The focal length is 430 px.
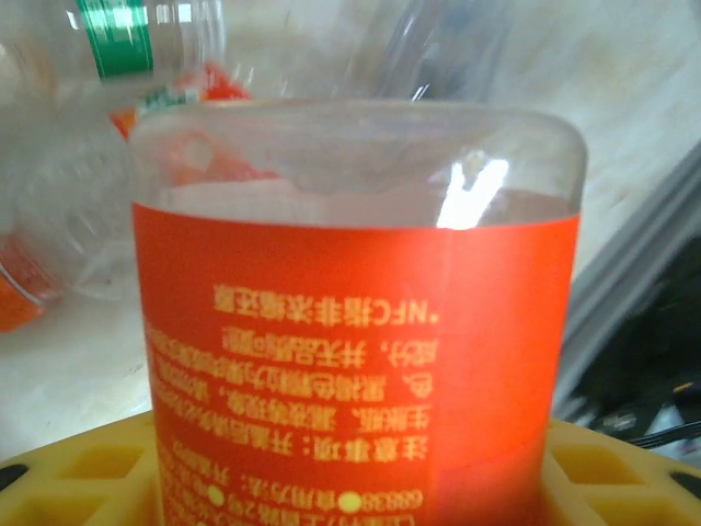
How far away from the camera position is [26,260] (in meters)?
0.14

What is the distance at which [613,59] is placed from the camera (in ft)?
1.07

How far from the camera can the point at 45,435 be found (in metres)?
0.16

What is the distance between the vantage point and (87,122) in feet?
0.56

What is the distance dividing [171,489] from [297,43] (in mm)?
209

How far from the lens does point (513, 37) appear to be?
11.02 inches

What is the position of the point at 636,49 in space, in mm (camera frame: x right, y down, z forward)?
(234, -172, 339)

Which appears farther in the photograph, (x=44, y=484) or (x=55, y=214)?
(x=55, y=214)

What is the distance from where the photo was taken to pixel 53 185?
6.55 inches

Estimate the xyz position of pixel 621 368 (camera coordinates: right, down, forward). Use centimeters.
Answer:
(19.7, 7.2, 30.2)

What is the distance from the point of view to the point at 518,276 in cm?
5.3

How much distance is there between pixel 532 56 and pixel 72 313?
307 millimetres

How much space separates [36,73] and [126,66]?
0.05 metres

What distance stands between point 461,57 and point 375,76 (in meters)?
0.07

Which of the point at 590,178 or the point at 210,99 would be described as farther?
the point at 590,178

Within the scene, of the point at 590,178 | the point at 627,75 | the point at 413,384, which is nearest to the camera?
the point at 413,384

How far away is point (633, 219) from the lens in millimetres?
329
